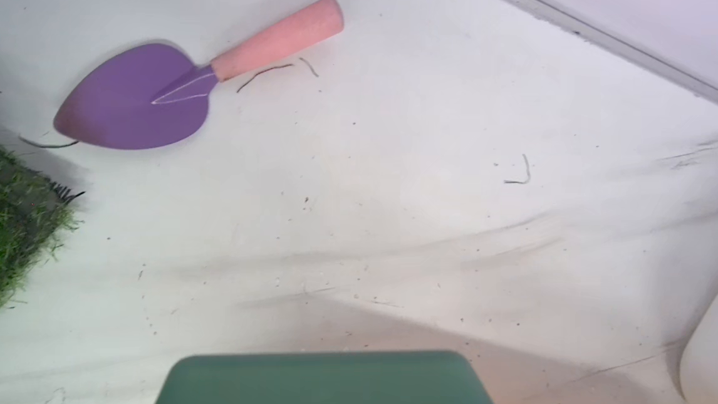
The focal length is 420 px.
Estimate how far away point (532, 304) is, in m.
0.35
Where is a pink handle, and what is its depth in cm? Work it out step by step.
Location: (317, 20)
Opposite edges: (216, 75), (340, 10)
Apparent size = √((340 - 216)² + (75 - 10)²) = 140 px
Actual size ≈ 10.0 cm
Distance = focal length · actual size / apparent size = 420 · 10.0 / 140 = 30.0 cm
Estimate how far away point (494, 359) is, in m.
0.34
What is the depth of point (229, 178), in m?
0.32
